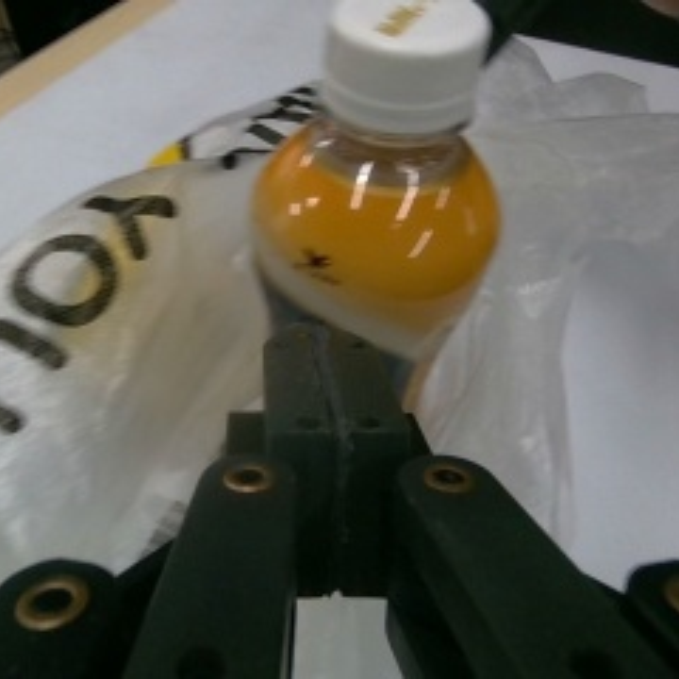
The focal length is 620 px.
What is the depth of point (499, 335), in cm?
27.7
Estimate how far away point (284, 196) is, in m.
0.143
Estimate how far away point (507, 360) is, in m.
0.269
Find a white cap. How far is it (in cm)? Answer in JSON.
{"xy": [405, 46], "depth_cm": 11.3}
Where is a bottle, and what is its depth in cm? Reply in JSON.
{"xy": [372, 205], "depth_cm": 13.3}
